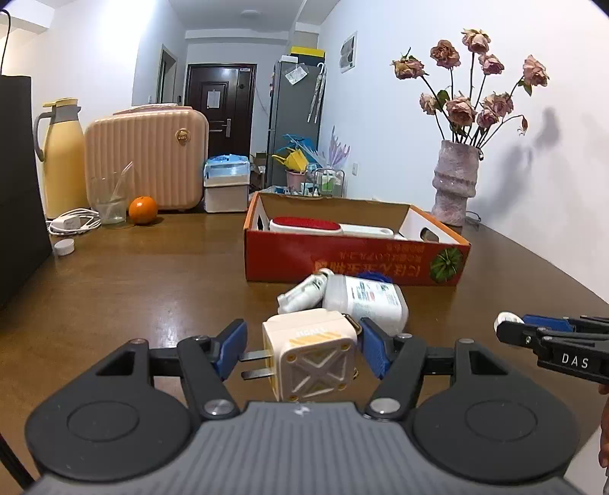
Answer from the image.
Between the cream plug adapter at pixel (x=312, y=353) and the point at (x=249, y=485), the one that lies farther from the camera is the cream plug adapter at pixel (x=312, y=353).
Between the point at (x=462, y=298) and the point at (x=245, y=206), the one that lies farther from the camera is the point at (x=245, y=206).
Between the point at (x=235, y=106) and the point at (x=417, y=195), the one that lies farther from the camera is the point at (x=235, y=106).
The picture puts the point at (x=314, y=297) at a depth of 30.5 cm.
